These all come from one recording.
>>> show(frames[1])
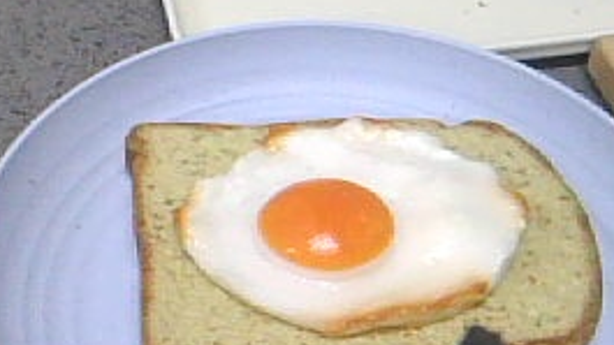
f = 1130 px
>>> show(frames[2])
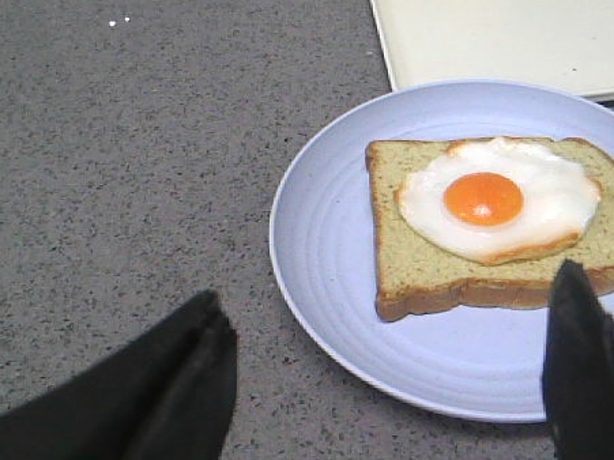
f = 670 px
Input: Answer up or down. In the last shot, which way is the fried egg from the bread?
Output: up
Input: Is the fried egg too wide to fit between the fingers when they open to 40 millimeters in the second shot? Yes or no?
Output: yes
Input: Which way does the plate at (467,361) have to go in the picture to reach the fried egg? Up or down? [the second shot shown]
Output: up
